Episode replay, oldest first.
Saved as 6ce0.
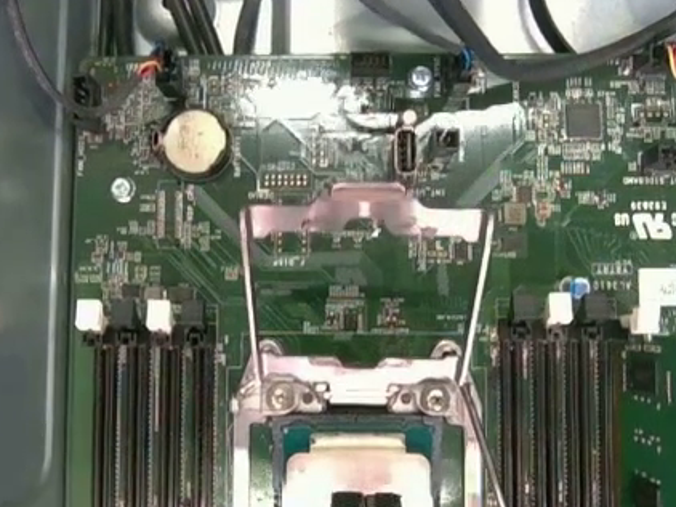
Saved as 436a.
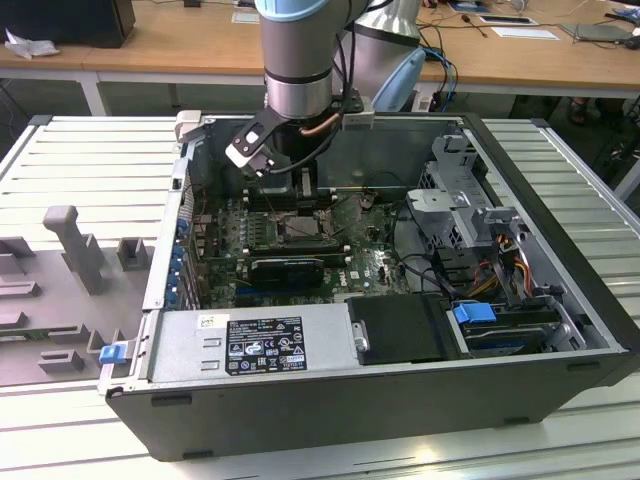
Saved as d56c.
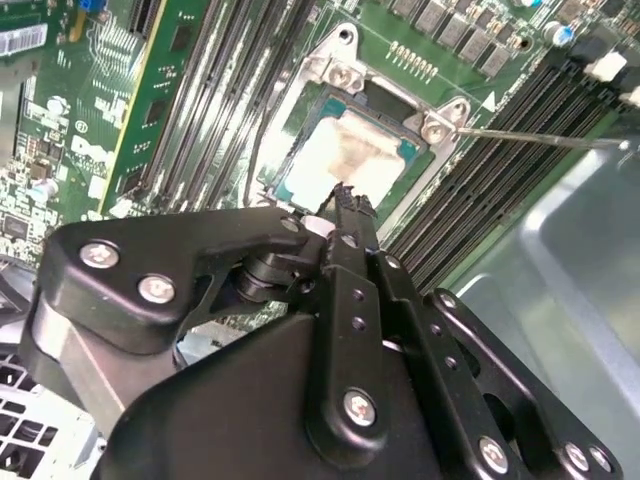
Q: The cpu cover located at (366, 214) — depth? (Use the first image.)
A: 19.4 centimeters.
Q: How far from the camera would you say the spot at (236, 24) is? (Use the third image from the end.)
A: 22.3 centimeters.
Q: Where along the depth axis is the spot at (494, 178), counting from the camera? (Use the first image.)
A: 20.2 centimeters.
